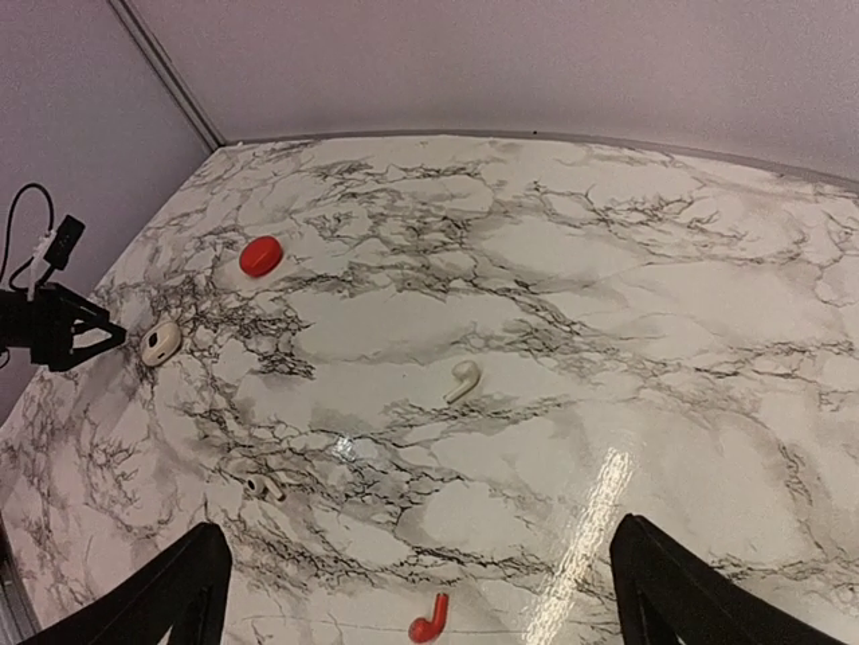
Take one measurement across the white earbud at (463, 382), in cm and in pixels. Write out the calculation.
True size: about 2.6 cm
Endpoints: (459, 398), (470, 361)
Size in the image = sqrt((470 - 459)^2 + (398 - 361)^2) = 39 px
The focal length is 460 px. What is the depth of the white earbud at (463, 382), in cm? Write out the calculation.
Distance = focal length * true size / size in the image = 460 * 2.6 / 39 = 30.7 cm
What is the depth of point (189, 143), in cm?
80.1
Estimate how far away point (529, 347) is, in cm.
31.1
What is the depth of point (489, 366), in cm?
31.3
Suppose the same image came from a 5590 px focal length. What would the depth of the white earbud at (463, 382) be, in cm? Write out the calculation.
Distance = focal length * true size / size in the image = 5590 * 2.6 / 39 = 372.7 cm
